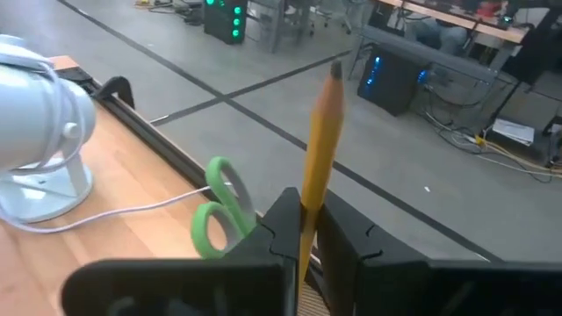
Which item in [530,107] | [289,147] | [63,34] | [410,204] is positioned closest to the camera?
[410,204]

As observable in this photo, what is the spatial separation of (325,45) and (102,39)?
248.5cm

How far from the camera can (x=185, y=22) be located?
3431 millimetres

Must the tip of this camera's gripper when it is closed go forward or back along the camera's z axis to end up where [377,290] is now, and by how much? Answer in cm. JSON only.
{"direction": "back", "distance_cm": 6.0}

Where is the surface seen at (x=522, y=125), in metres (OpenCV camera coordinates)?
(2.157, -0.271, 2.506)

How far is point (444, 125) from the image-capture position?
245.7 centimetres

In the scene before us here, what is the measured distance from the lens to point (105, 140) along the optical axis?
17.75 inches

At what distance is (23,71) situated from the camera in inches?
10.82

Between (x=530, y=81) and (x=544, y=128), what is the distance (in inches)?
17.53

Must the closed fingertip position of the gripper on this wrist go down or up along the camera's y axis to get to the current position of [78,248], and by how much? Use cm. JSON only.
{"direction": "down", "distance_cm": 8.4}

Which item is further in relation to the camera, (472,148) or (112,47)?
(112,47)

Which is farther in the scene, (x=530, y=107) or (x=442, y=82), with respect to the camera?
(x=530, y=107)

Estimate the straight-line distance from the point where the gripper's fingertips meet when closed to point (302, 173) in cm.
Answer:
162.1

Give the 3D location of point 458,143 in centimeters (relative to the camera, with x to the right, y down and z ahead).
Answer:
(146.2, -9.9, 231.6)

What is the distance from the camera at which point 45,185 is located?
34.8 centimetres

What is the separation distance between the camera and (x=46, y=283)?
0.915 ft

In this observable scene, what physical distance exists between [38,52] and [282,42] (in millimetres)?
2347

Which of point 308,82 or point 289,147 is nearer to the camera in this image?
point 289,147

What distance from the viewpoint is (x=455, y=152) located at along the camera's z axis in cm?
220.7

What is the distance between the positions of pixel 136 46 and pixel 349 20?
9.029 ft

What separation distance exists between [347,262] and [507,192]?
2.42 m

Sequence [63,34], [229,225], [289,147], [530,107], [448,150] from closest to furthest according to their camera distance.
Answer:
[229,225] < [289,147] < [448,150] < [63,34] < [530,107]

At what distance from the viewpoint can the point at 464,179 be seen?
195.6 cm

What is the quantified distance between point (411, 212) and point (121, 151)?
158.8 centimetres

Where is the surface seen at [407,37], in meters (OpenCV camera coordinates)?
(1.177, -1.094, 2.614)

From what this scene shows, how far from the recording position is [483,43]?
2.41 metres

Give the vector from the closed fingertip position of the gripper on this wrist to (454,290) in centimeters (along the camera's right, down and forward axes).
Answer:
(1.1, -0.2, -7.4)
